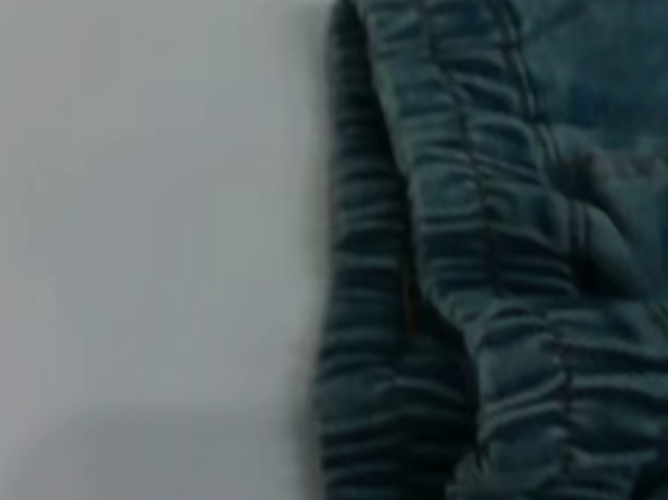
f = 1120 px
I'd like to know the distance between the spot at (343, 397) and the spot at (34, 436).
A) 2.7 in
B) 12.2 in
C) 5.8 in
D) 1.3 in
A)
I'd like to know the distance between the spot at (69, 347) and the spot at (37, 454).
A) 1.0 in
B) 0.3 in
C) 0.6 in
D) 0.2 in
A)
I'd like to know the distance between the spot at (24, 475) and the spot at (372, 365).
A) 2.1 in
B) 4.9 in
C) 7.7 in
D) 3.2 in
D)
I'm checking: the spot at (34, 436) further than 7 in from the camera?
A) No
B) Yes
B)
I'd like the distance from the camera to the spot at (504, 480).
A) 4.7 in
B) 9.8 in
B)
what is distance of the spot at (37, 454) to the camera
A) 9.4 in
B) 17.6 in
A)
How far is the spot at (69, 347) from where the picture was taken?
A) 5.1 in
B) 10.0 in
B)
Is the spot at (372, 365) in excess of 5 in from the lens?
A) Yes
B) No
A)
